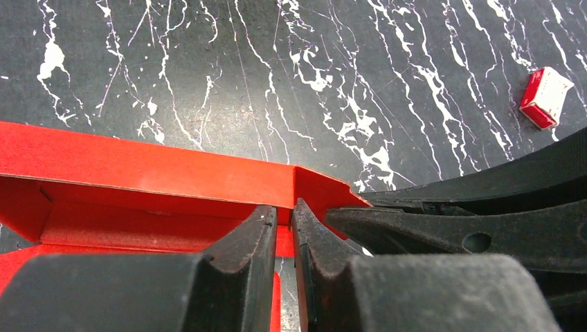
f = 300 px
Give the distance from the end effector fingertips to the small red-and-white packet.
37.3 cm.
